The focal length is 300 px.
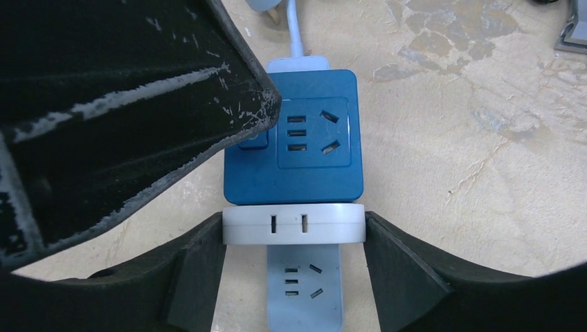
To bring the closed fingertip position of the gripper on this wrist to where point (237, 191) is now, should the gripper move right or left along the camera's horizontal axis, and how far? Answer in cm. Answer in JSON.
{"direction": "left", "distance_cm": 2.4}

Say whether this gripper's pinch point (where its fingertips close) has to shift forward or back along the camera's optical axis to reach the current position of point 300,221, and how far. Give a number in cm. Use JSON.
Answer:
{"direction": "back", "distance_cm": 2.6}

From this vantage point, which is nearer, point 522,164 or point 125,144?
point 125,144

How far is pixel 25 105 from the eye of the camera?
44 millimetres

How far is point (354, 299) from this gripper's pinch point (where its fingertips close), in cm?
8.4

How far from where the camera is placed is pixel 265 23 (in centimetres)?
24.0

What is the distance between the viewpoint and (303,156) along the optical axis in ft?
0.41

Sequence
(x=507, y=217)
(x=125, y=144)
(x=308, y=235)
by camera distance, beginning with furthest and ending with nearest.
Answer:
(x=507, y=217)
(x=308, y=235)
(x=125, y=144)

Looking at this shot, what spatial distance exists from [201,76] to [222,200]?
0.497ft

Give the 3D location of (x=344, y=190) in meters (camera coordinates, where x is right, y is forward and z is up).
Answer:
(0.018, 0.122, -0.008)

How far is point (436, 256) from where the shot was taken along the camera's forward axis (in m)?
0.09

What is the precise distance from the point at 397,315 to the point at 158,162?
0.09 m

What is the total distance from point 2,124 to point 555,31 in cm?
30.8

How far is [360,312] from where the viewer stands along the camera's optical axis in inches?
7.61

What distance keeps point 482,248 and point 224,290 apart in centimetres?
17.3

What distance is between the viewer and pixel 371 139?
215 mm

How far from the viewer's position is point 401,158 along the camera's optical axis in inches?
8.30

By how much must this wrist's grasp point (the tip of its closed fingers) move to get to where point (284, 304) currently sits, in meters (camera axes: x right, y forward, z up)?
(-0.007, 0.022, -0.050)

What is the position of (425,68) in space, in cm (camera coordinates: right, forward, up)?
(9.4, 22.2, 7.6)

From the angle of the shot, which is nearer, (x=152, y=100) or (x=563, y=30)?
(x=152, y=100)

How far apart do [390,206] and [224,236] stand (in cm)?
12.2

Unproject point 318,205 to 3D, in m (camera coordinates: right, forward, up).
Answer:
(0.008, 0.122, -0.014)

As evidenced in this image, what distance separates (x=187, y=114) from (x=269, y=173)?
0.06m

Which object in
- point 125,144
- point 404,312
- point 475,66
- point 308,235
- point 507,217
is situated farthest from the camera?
point 475,66

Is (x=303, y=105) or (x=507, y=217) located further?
(x=507, y=217)

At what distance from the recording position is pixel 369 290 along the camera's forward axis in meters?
0.20

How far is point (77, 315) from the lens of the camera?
5.0 centimetres
